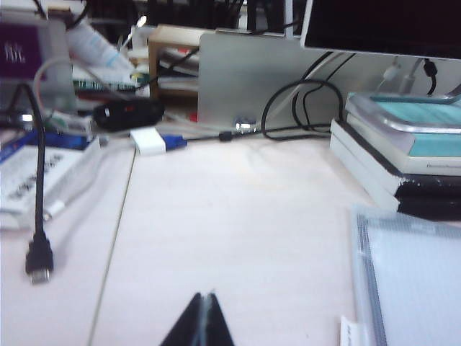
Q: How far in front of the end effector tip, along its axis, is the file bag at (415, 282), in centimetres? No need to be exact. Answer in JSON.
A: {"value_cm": 16}
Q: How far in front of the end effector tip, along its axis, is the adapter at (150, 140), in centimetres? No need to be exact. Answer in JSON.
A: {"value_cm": 38}
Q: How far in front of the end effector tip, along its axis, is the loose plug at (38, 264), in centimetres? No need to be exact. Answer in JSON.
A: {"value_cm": 13}
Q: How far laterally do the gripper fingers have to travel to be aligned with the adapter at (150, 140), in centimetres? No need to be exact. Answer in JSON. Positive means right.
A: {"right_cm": -12}
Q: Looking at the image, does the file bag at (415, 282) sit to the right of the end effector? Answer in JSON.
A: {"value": true}
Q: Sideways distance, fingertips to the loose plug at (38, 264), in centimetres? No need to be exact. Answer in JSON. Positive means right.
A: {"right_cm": -15}
